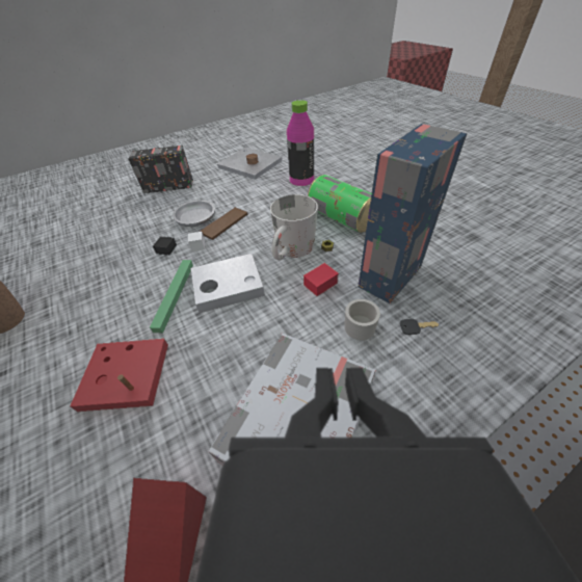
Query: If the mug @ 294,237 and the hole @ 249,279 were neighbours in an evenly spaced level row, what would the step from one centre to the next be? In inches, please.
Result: ~4.7 inches
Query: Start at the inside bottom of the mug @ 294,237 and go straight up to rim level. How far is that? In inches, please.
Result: ~2.9 inches
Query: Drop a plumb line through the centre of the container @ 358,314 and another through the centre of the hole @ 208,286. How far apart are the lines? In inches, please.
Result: ~8.8 inches
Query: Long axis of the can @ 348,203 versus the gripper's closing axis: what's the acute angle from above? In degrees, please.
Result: ~46 deg
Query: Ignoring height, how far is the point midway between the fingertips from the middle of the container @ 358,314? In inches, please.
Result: ~7.1 inches
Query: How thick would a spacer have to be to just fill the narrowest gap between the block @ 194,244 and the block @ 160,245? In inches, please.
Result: ~1.1 inches
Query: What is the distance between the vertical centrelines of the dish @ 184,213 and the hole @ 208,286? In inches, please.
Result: ~8.7 inches
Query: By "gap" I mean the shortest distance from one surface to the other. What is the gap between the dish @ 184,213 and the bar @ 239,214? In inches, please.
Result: ~0.3 inches
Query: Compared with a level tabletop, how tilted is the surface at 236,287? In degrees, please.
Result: ~1 deg
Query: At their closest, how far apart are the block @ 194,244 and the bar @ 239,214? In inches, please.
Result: ~0.4 inches
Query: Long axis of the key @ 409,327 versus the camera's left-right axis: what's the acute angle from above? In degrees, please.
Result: ~3 deg
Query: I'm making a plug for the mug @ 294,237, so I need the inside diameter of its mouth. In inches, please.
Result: ~2.8 inches
